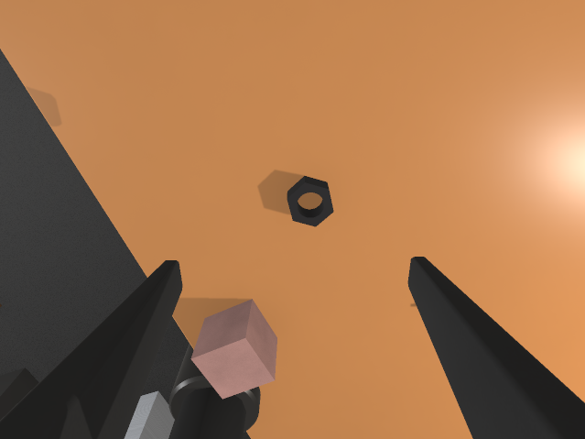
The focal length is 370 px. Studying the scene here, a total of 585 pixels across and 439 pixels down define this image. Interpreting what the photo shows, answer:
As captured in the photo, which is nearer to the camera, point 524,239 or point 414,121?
point 414,121

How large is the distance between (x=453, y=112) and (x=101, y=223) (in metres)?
1.018

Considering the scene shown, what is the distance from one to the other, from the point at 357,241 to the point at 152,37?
0.699 ft

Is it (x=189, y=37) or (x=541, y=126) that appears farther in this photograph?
(x=541, y=126)

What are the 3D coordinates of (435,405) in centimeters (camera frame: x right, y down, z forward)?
(15.0, 19.5, 38.7)

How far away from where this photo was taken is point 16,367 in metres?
1.268

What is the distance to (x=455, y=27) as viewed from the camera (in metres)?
0.243

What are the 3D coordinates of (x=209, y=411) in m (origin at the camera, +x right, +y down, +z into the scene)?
(-0.074, 0.171, 0.327)

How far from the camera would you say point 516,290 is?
32.7cm

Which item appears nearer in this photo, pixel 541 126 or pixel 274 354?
pixel 541 126

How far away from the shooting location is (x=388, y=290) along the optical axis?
0.328m

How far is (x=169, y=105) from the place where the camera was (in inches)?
10.41

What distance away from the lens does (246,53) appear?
0.820 feet

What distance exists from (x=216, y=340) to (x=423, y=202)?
7.93 inches

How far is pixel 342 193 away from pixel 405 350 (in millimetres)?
175

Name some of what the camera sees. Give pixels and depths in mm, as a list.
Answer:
- block (236, 349): 292 mm
- nut (314, 213): 288 mm

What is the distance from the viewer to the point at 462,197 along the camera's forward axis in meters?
0.292

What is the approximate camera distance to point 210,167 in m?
0.283
